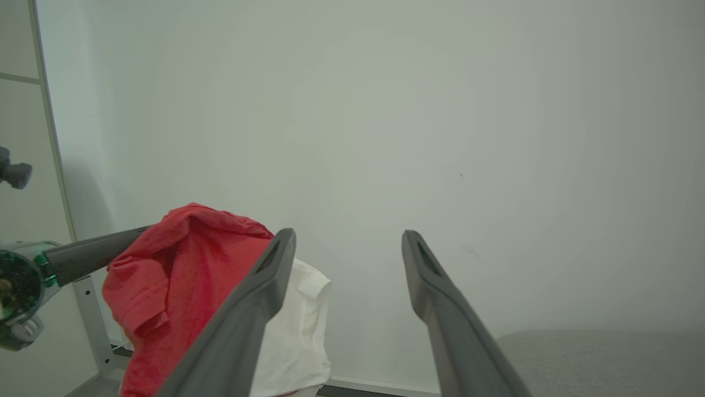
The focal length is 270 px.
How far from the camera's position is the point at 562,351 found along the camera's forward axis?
36.0 centimetres

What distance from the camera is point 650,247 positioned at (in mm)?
478

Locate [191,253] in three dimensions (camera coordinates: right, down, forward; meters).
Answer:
(-0.119, 0.040, 0.194)

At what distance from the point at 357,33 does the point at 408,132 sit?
0.747ft

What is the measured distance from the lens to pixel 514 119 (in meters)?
0.519

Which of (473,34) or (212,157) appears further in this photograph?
(212,157)

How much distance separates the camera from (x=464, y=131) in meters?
0.546

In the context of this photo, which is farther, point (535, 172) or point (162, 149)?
point (162, 149)

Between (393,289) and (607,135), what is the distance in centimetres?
51.2

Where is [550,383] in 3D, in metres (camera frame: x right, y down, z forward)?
(0.255, 0.237, 0.316)

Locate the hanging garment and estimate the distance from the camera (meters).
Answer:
(175, 282), 0.182 meters

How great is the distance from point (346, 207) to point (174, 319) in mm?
470

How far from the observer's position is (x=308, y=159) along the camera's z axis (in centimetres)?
64.1

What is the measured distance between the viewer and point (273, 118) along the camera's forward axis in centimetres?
65.2

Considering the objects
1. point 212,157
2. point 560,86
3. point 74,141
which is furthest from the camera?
point 74,141

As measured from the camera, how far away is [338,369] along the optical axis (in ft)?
2.277

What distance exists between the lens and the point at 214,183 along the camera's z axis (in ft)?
2.365
